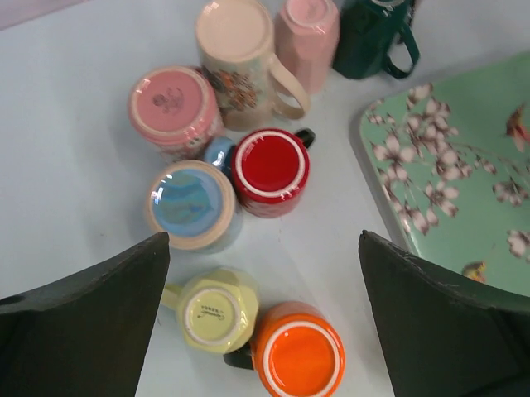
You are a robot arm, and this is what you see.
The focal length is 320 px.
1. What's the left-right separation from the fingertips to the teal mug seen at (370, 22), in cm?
right 11.7 cm
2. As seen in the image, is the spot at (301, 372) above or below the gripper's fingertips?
below
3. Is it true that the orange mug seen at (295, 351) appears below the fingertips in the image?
yes
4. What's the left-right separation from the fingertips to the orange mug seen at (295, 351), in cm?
right 2.7 cm
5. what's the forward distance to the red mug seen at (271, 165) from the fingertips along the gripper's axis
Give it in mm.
156 mm
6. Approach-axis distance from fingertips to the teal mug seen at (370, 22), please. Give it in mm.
296 mm
